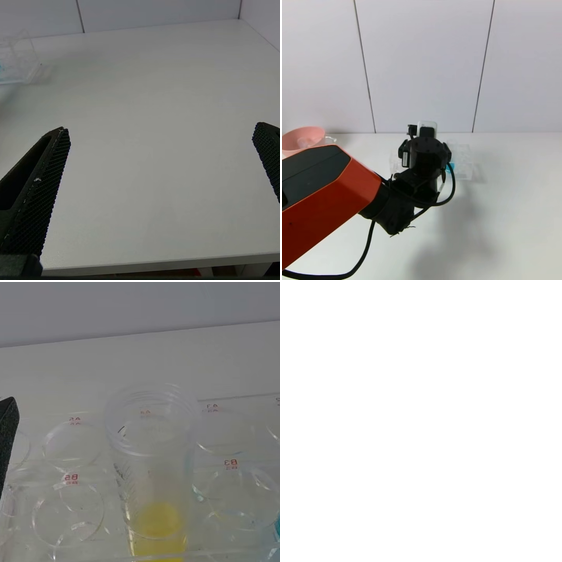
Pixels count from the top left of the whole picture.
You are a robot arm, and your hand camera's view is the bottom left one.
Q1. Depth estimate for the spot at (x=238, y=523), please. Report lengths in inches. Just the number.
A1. 8.4

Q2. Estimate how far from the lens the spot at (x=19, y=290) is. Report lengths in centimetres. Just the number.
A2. 31.4

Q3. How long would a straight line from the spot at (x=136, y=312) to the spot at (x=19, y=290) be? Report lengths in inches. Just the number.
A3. 4.5

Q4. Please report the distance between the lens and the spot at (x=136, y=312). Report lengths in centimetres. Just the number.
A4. 34.2

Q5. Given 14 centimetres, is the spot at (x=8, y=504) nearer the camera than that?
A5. No.

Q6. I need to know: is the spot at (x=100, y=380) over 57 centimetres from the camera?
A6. No.

